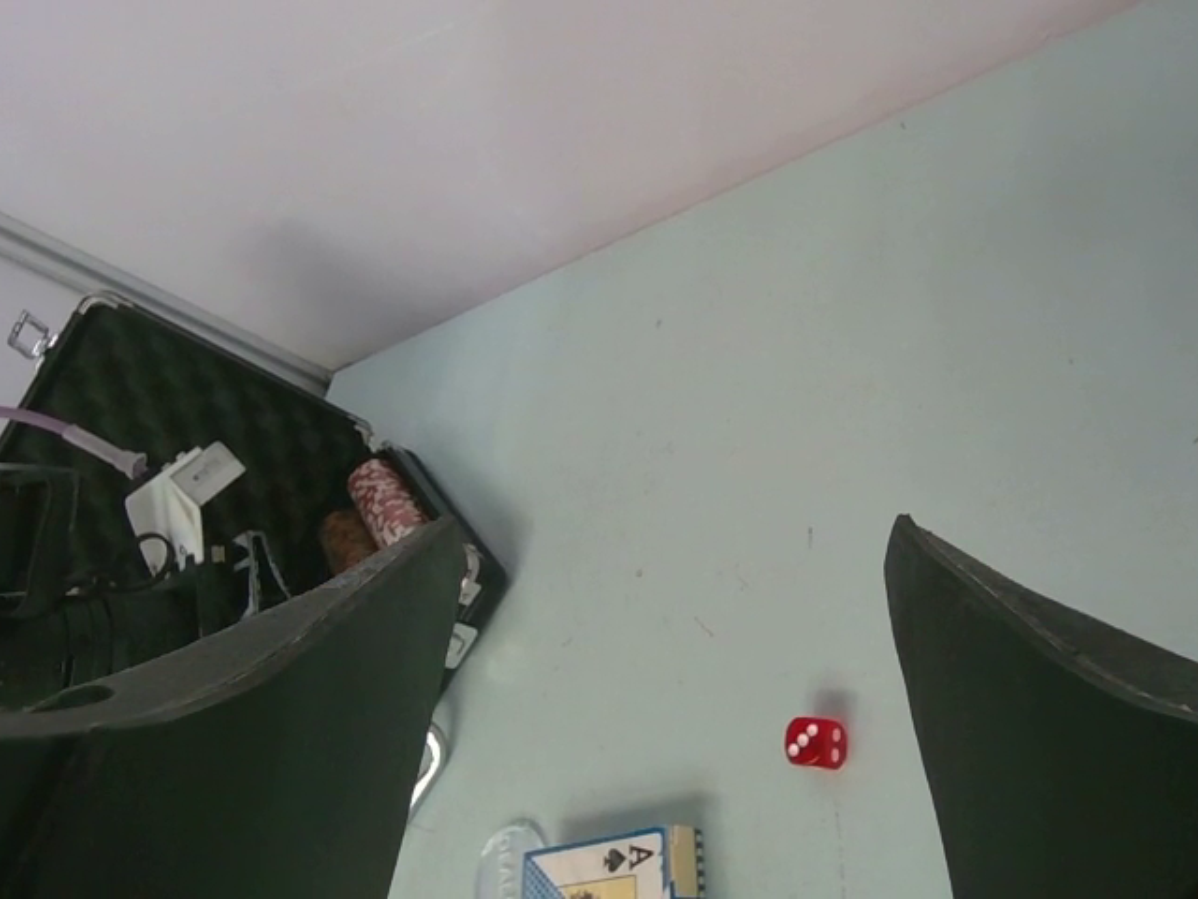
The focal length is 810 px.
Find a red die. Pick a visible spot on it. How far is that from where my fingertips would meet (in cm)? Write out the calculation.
Where the fingertips would meet: pixel (670, 541), depth ≈ 14.9 cm
Red die: pixel (818, 738), depth ≈ 30.1 cm
Forward = object depth - fingertip depth = 30.1 - 14.9 = 15.2 cm
Right of the fingertips ≈ 5.4 cm
Down from the fingertips ≈ 9.1 cm
Straight-line distance = sqrt(forward^2 + right^2 + down^2) = sqrt(15.2^2 + 5.4^2 + 9.1^2) = 18.5 cm
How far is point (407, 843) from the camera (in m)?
0.462
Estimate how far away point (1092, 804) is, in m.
0.078
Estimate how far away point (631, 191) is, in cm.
53.6
